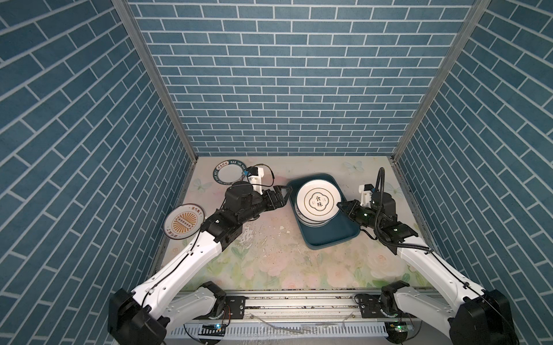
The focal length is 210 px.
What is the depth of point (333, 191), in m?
0.86
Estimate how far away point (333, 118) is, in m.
1.08
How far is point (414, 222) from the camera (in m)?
0.98
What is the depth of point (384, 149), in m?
1.26
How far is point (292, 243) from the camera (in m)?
0.91
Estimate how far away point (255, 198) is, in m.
0.63
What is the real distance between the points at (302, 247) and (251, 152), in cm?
64.5
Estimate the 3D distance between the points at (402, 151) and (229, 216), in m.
1.09
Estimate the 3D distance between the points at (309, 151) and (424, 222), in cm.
69.4
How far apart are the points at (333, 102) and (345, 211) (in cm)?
55.1
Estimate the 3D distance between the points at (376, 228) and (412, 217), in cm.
50.7
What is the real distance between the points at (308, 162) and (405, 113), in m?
0.55
